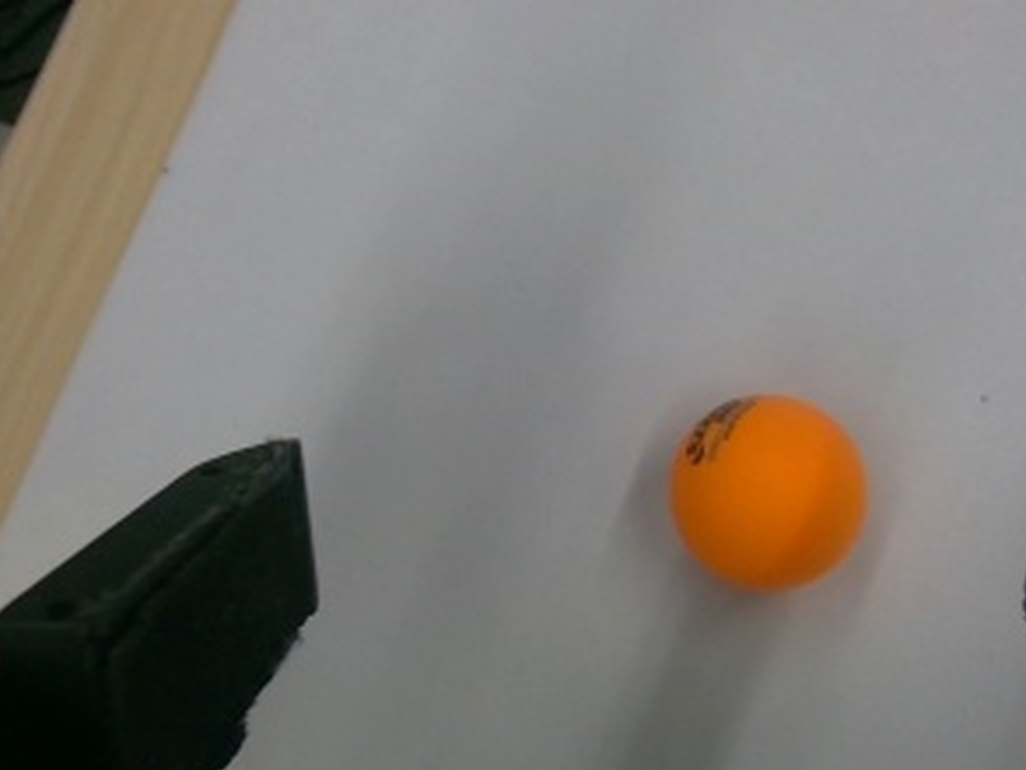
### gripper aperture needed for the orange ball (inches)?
roughly 1.5 inches

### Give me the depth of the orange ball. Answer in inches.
roughly 5.7 inches

